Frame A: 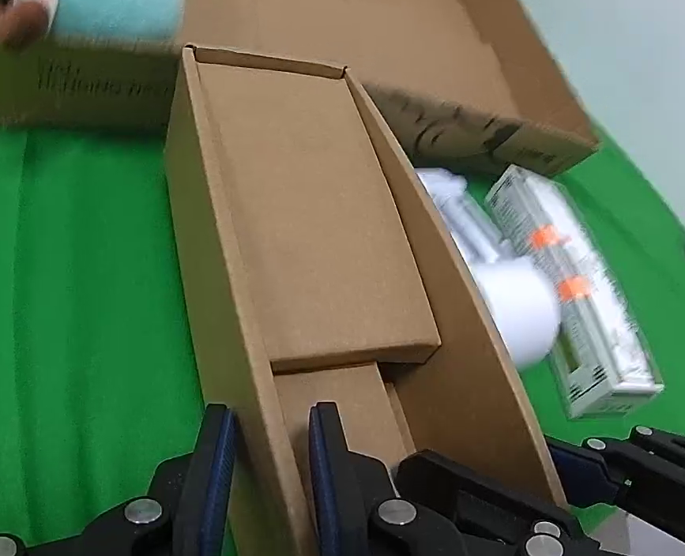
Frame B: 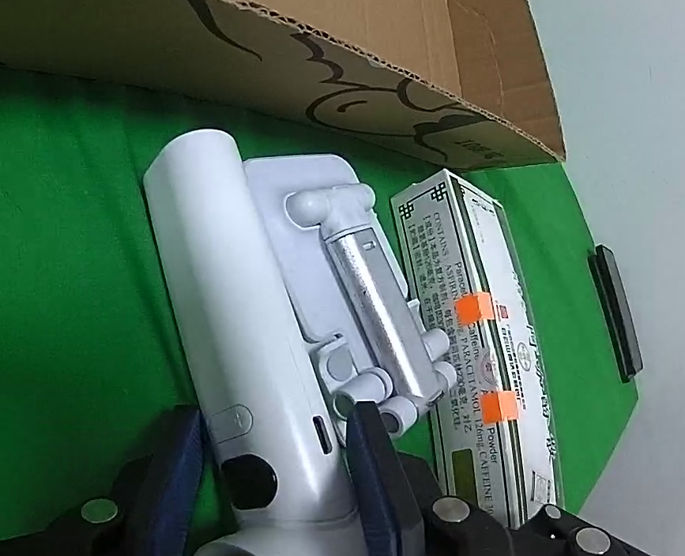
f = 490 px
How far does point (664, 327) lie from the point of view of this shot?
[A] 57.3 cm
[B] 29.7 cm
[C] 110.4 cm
[A]

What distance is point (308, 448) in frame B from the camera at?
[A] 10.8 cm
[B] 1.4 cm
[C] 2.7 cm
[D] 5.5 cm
[A]

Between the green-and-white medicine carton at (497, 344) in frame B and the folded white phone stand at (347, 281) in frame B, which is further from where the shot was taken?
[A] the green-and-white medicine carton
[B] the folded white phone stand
[A]

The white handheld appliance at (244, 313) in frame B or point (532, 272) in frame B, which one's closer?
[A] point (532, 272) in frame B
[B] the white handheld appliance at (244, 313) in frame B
[B]

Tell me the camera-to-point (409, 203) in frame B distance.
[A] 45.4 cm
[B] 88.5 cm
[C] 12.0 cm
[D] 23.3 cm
[D]

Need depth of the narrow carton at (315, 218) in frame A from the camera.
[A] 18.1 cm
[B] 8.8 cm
[A]

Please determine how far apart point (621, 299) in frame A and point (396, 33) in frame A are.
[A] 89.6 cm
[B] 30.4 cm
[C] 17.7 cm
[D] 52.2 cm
[B]

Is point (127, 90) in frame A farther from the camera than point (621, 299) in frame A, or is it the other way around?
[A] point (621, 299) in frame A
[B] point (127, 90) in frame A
[A]

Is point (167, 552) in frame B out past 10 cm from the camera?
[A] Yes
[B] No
[B]

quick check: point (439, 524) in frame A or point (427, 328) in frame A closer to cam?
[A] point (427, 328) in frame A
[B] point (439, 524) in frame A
[B]

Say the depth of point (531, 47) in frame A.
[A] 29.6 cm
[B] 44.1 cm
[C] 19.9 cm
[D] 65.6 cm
[B]

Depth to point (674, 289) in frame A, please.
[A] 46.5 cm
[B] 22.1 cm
[A]

